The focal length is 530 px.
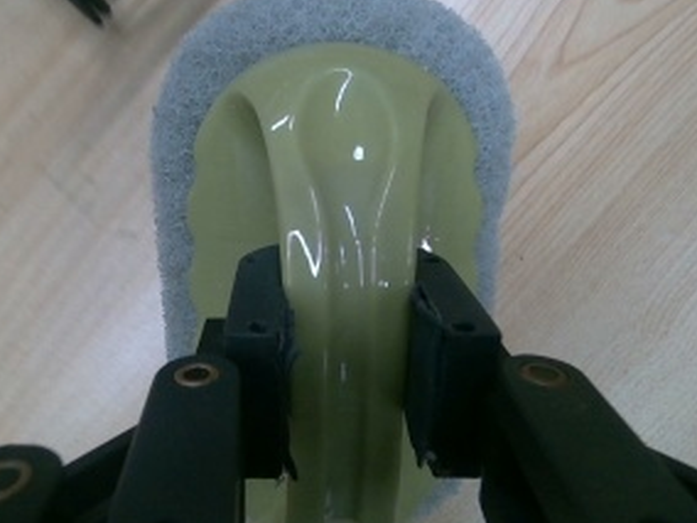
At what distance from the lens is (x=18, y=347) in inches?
6.74

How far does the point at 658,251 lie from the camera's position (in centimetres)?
17.7

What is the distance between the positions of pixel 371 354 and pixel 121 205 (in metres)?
0.122

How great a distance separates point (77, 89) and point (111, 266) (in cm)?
6.3

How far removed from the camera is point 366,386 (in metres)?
0.089

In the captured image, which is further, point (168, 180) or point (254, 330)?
point (168, 180)

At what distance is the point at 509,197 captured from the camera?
17.6cm

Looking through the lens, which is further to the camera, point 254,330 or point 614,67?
point 614,67

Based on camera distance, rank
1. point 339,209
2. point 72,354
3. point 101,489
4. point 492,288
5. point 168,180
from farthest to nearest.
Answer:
point 72,354 > point 492,288 > point 168,180 > point 339,209 > point 101,489

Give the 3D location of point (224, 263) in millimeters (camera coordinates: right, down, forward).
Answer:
(-26, 1, 111)

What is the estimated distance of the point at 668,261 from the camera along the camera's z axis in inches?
6.97

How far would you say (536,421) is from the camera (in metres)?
0.066

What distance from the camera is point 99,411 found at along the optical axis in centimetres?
17.1

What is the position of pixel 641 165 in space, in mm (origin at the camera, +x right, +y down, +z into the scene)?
(91, -30, 178)

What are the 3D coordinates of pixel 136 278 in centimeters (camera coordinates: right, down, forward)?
(-7.2, 0.6, 17.3)

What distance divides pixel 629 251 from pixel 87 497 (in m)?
0.168

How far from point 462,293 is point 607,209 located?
0.362 feet

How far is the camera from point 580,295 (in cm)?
17.6

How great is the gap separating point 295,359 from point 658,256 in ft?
0.457

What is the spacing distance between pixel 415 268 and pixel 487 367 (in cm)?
2.0

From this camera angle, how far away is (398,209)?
8.9 centimetres

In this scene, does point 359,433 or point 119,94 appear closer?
point 359,433

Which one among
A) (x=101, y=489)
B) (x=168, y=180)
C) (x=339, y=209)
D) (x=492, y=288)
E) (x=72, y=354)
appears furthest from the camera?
(x=72, y=354)
